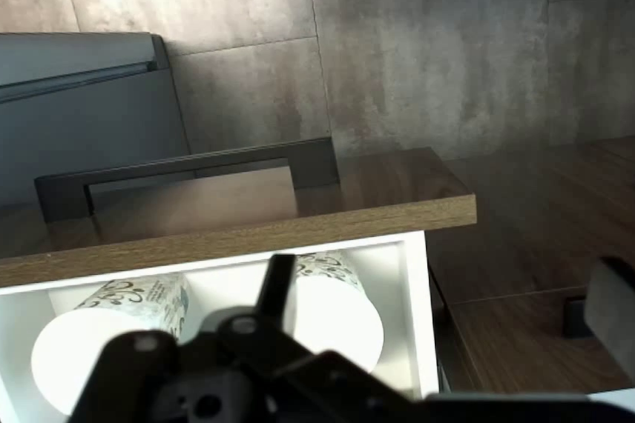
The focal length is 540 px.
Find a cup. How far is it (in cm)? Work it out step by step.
Position in the image: (142, 303)
Edges: (36, 384), (186, 279)
Size in pixels = sqrt((186 - 36)**2 + (384 - 279)**2) = 183 px
True size ~ 13.2 cm
Distance from the camera = focal length * true size / size in pixels = 540 * 13.2 / 183 = 39.0 cm
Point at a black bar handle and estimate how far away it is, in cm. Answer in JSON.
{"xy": [63, 192], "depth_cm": 39.6}
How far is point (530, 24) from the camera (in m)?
1.075
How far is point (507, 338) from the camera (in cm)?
46.0
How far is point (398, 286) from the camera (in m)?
0.466
